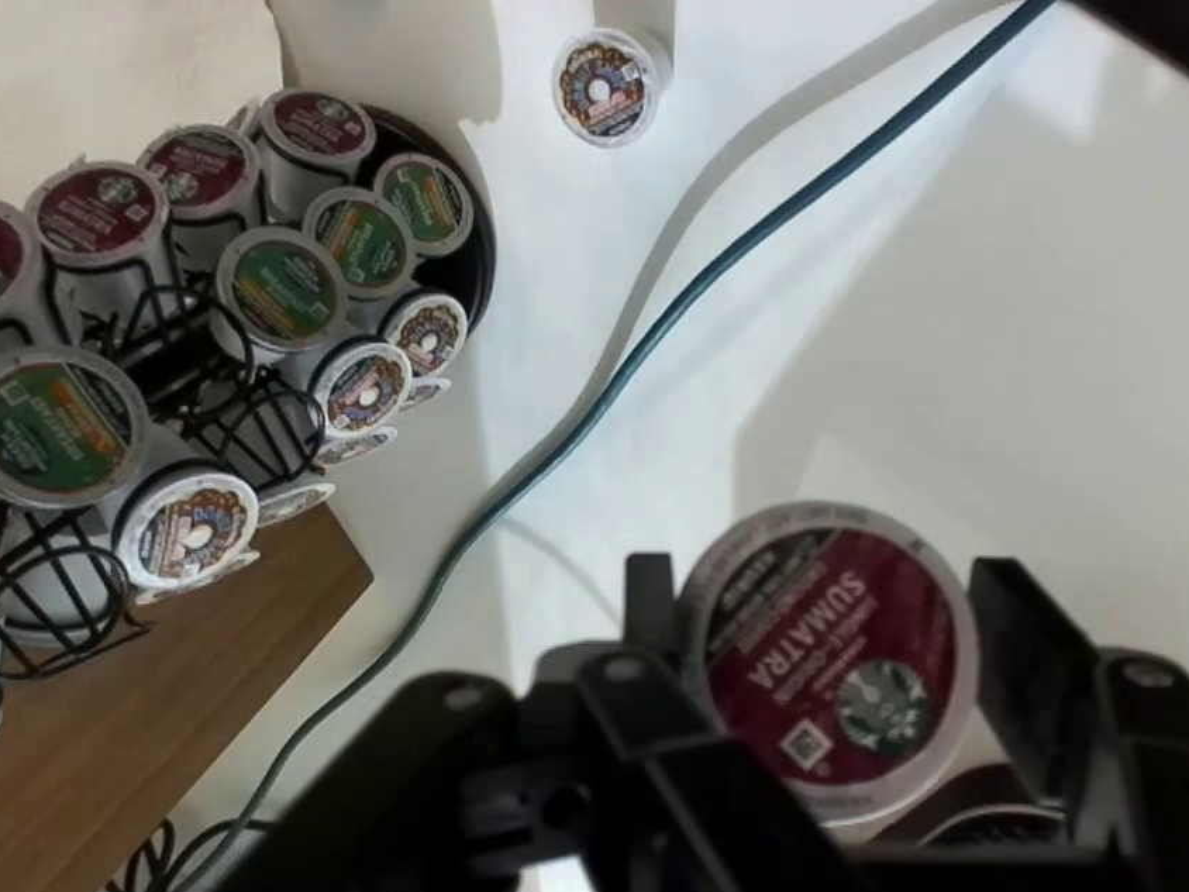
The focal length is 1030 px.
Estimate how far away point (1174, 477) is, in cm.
49.9
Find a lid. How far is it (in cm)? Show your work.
Pixel: (831, 657)
Endpoints: (722, 538), (952, 755)
Size in the image = sqrt((952 - 722)^2 + (755 - 538)^2) = 316 px
Physical size ≈ 4.4 cm
Depth = focal length * physical size / size in the image = 1030 * 4.4 / 316 = 14.3 cm
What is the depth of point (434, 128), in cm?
52.0
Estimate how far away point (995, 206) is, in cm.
46.2
